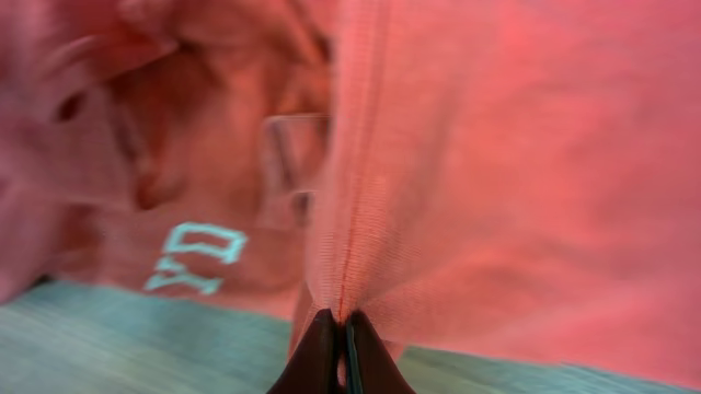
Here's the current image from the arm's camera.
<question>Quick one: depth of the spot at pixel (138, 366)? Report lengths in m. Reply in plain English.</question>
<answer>The spot at pixel (138, 366) appears at a camera distance of 0.209 m.</answer>
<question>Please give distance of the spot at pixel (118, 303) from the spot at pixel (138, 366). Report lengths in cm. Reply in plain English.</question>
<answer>The Euclidean distance from the spot at pixel (118, 303) to the spot at pixel (138, 366) measures 3.9 cm.</answer>
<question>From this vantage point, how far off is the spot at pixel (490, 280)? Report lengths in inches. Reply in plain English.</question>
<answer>In camera coordinates, the spot at pixel (490, 280) has a depth of 6.1 in.</answer>
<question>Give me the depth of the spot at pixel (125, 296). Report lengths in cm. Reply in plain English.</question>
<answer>From where the picture was taken, the spot at pixel (125, 296) is about 20.4 cm away.</answer>
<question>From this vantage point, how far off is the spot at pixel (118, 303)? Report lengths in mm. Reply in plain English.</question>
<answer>From the viewpoint of this photo, the spot at pixel (118, 303) is 206 mm away.</answer>
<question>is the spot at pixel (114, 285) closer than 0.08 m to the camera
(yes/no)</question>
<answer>No</answer>
